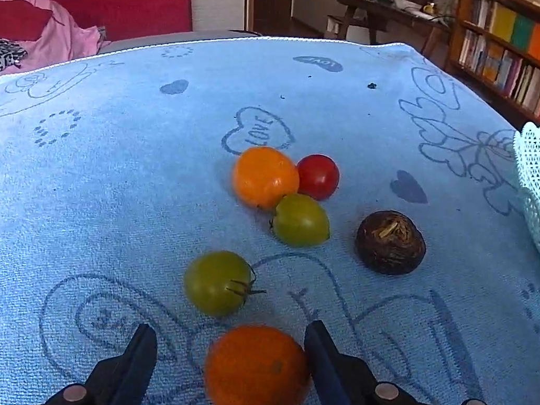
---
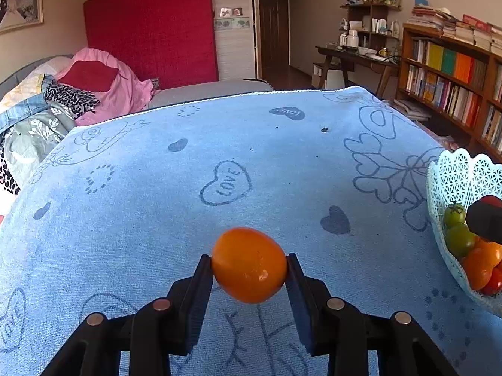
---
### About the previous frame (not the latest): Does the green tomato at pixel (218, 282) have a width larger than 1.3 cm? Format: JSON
{"value": true}

